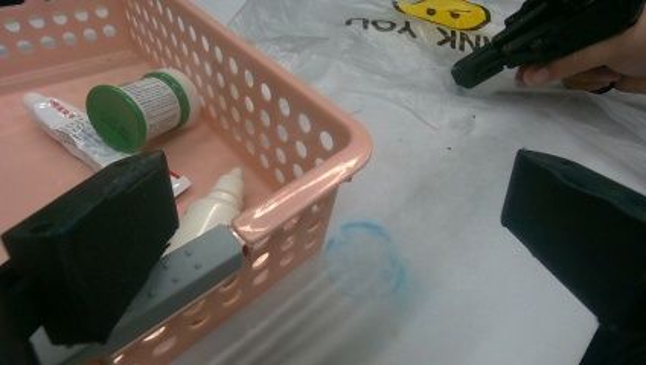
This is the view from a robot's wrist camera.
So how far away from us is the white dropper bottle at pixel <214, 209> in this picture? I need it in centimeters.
Its depth is about 16.2 centimeters.
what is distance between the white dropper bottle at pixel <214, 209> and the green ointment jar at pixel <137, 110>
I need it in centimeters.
Estimated: 7.7 centimeters.
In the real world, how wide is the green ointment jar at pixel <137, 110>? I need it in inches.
1.3 inches wide.
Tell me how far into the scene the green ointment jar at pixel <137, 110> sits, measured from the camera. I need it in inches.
The depth is 7.2 inches.
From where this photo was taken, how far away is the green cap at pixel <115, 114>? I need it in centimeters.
Roughly 18.8 centimeters.
